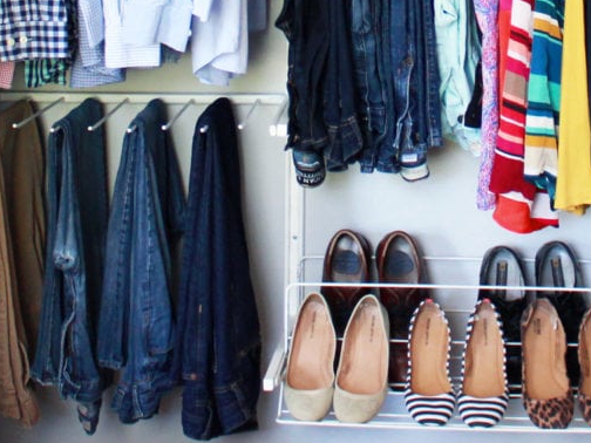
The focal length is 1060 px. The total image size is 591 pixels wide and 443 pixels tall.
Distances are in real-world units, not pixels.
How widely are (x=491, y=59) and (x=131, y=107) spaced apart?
3.07 ft

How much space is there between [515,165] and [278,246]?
2.36ft

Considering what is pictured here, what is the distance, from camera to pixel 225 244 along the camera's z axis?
2433mm

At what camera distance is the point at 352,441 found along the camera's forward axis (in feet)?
8.75

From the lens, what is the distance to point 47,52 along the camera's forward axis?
91.9 inches

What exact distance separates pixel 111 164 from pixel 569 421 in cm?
126

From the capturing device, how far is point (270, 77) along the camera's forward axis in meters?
2.58

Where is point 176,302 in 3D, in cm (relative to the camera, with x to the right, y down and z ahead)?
(-29, 20, 257)

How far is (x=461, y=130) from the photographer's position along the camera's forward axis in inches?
92.4

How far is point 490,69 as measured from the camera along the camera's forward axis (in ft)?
7.21

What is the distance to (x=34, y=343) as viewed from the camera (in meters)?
2.62

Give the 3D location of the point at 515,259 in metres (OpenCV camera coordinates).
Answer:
(0.52, 0.09, 2.53)

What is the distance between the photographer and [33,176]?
2.58 m

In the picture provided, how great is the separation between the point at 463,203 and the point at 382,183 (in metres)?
0.20

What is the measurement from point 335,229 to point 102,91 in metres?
0.68

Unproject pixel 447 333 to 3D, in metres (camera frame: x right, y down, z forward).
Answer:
(0.35, 0.26, 2.48)

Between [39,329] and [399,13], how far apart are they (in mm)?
1120

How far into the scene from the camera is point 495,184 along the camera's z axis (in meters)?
2.16
